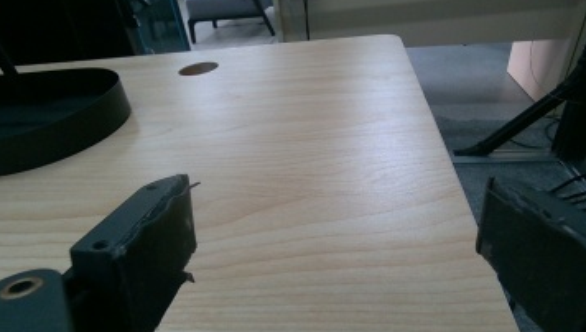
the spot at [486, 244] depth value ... 0.09 m
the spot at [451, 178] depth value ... 0.21 m
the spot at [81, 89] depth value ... 0.40 m
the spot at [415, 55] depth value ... 2.51 m
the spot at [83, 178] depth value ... 0.26 m
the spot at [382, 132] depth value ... 0.26 m
